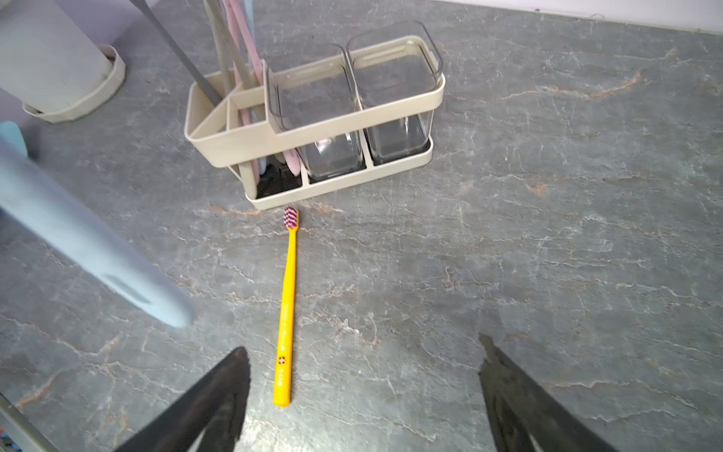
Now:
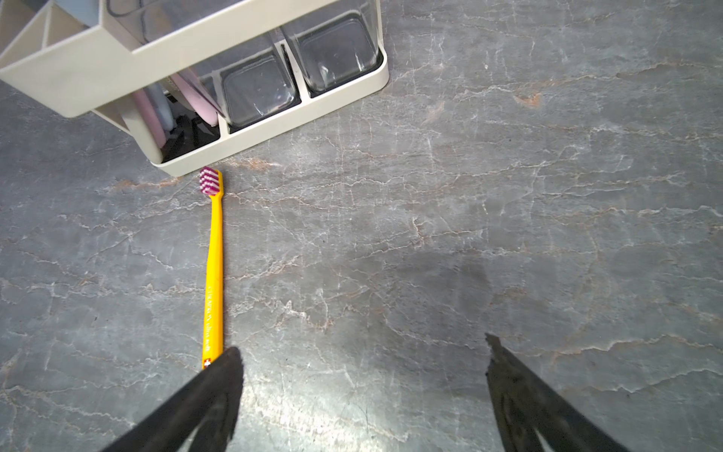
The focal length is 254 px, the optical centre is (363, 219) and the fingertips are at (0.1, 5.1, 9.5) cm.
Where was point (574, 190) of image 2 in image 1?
[569, 261]
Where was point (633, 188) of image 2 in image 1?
[612, 266]
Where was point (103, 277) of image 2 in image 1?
[195, 281]
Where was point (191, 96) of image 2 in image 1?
[287, 154]
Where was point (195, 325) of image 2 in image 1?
[269, 329]
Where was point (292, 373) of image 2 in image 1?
[345, 376]
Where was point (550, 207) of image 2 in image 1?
[551, 272]
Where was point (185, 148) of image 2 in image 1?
[272, 189]
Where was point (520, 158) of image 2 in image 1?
[529, 232]
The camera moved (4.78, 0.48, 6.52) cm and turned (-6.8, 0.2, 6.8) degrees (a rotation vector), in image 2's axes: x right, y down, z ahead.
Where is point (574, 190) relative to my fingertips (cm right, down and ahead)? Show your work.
Match in image 1: (569, 261)
Lens distortion: small, but non-square pixels can throw off triangulation
Estimated depth ~ 18.5 cm
Right of the camera ~ 15.5 cm
Down from the camera ~ -2.0 cm
Offset = (right, down, depth) - fingertips = (15.5, -2.0, 18.5) - (0.1, 5.1, 9.5) = (15.4, -7.1, 9.0) cm
Would the fingertips close on that exact spot? no
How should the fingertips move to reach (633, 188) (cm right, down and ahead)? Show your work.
Match in image 1: (612, 266)
Lens distortion: small
Corrected for the turn = (612, 266) rotated by (6.8, -0.2, -6.8) degrees = (610, 206)
Parallax in x = 610 - 633 = -23 px
Pixels from centre = 610 - 363 = 247 px
Depth = (focal length * move right - pixels from centre * move ahead) / parallax = (254 * 4.78 - 247 * 6.52) / (-23) = (1214.12 - 1610.44) / (-23) = -396.32 / (-23) = 17.2 cm
Right of the camera ~ 18.4 cm
Down from the camera ~ -2.0 cm
Offset = (right, down, depth) - fingertips = (18.4, -2.0, 17.2) - (0.1, 5.1, 9.5) = (18.3, -7.1, 7.7) cm
Would the fingertips close on that exact spot? no
